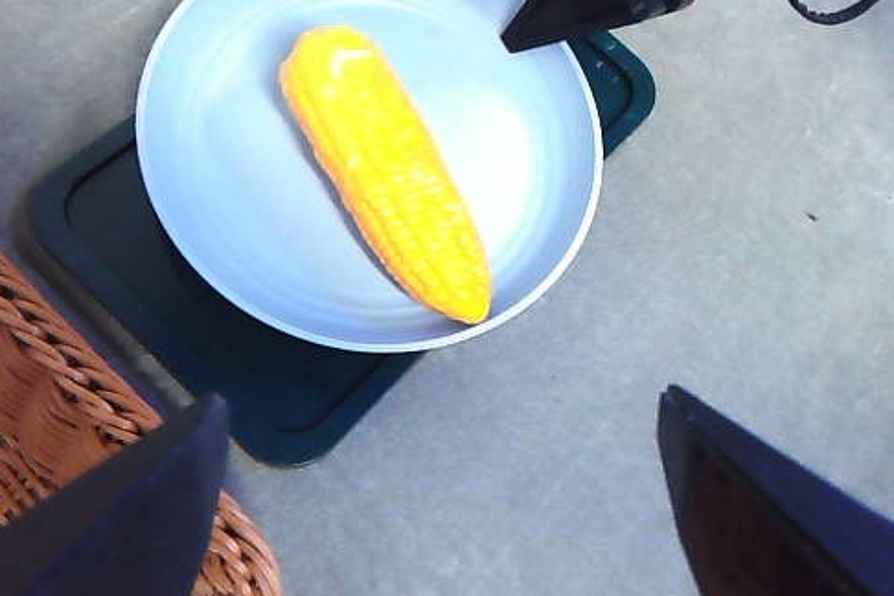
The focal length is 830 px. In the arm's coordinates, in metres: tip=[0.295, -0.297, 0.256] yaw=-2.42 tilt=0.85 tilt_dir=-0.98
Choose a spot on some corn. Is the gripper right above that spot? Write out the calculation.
Corn: at (355, 114)
Spot straight below the gripper: (362, 561)
Offset right in the picture: about -0.013 m
Offset up in the picture: about 0.177 m
Picture right, in the arm's axes = (cos(yaw), sin(yaw)) = (cos(-2.42), sin(-2.42)) = (-0.751, -0.661)
Picture up, in the arm's axes = (-sin(yaw), cos(yaw)) = (0.661, -0.751)
Move = offset right * picture right + offset up * picture up = -0.013 * (-0.751, -0.661) + 0.177 * (0.661, -0.751) = (0.127, -0.124) m
New position = tip + move = (0.295, -0.297) + (0.127, -0.124) = (0.422, -0.421) m
Distance to move = sqrt(0.127^2 + (-0.124)^2) = 0.177 m
Lined up (within 0.02 m)? 0.177 >= 0.02, so no
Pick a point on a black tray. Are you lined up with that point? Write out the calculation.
Black tray: at (295, 394)
Spot straight below the gripper: (362, 561)
Offset right in the picture: about -0.031 m
Offset up in the picture: about 0.062 m
Picture right, in the arm's axes = (cos(yaw), sin(yaw)) = (cos(-2.42), sin(-2.42)) = (-0.751, -0.661)
Picture up, in the arm's axes = (-sin(yaw), cos(yaw)) = (0.661, -0.751)
Move = offset right * picture right + offset up * picture up = -0.031 * (-0.751, -0.661) + 0.062 * (0.661, -0.751) = (0.064, -0.026) m
New position = tip + move = (0.295, -0.297) + (0.064, -0.026) = (0.359, -0.323) m
Distance to move = sqrt(0.064^2 + (-0.026)^2) = 0.069 m
Lined up (within 0.02 m)? 0.069 >= 0.02, so no
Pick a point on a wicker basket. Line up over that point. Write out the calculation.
Wicker basket: at (34, 412)
Spot straight below the gripper: (362, 561)
Offset right in the picture: about -0.118 m
Offset up in the picture: about 0.043 m
Picture right, in the arm's axes = (cos(yaw), sin(yaw)) = (cos(-2.42), sin(-2.42)) = (-0.751, -0.661)
Picture up, in the arm's axes = (-sin(yaw), cos(yaw)) = (0.661, -0.751)
Move = offset right * picture right + offset up * picture up = -0.118 * (-0.751, -0.661) + 0.043 * (0.661, -0.751) = (0.117, 0.046) m
New position = tip + move = (0.295, -0.297) + (0.117, 0.046) = (0.412, -0.251) m
Distance to move = sqrt(0.117^2 + 0.046^2) = 0.126 m
Lined up before the move (within 0.02 m)? 0.126 >= 0.02, so no
